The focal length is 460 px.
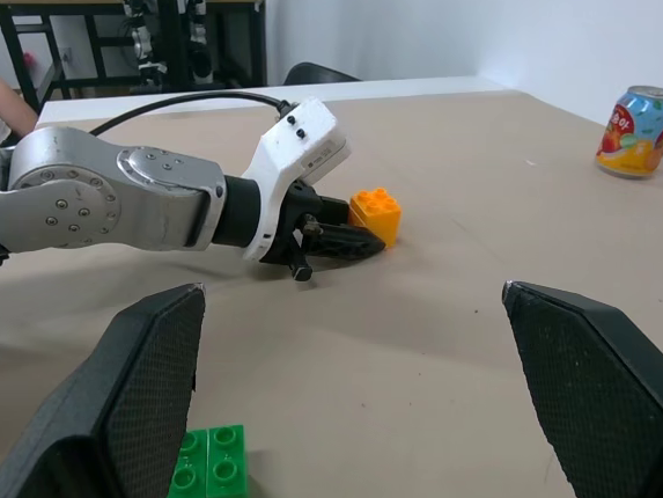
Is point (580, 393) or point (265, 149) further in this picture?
point (265, 149)

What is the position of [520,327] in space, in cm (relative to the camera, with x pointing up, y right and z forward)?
(-1.7, 4.0, 9.8)

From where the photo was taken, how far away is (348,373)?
0.875ft

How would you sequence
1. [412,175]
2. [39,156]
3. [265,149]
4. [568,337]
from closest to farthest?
[568,337] → [39,156] → [265,149] → [412,175]

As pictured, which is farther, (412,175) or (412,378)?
(412,175)

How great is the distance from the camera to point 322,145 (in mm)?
282

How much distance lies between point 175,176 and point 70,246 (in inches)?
2.85

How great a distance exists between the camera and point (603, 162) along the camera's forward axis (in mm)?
549

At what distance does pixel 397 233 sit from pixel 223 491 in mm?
272

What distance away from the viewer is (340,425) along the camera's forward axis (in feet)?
0.778

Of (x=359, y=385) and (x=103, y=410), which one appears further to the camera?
(x=359, y=385)

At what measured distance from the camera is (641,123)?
0.508 metres

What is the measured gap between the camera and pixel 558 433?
3.28 inches

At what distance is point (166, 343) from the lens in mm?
76

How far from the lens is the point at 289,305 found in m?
0.312

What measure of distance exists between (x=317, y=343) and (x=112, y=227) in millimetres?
138

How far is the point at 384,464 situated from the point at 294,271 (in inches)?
5.63

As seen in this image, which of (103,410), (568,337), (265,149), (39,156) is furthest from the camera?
(265,149)

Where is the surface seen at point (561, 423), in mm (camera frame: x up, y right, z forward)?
(-31, 41, 82)

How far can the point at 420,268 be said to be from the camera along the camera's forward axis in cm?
36.1

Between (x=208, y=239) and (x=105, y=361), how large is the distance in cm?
23.3

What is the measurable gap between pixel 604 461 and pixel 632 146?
21.89 inches

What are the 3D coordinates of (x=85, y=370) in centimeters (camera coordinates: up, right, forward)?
(-1.7, -3.5, 6.3)
